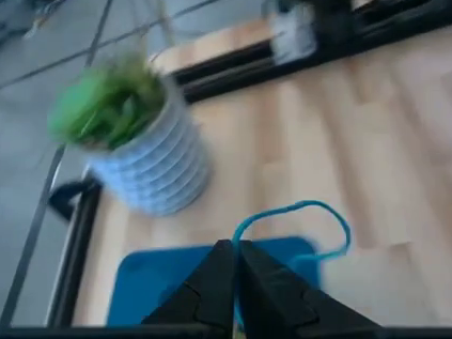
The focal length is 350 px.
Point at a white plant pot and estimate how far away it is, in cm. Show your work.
Location: (154, 170)
Opposite edges: (120, 197), (193, 124)
Span in pixels = √((193 - 120)² + (197 - 124)²) = 103 px
Physical span ≈ 11.8 cm
Depth = focal length · physical span / span in pixels = 350 · 11.8 / 103 = 40.1 cm
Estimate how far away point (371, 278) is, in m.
0.304
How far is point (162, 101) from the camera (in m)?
0.355
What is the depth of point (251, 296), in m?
0.083
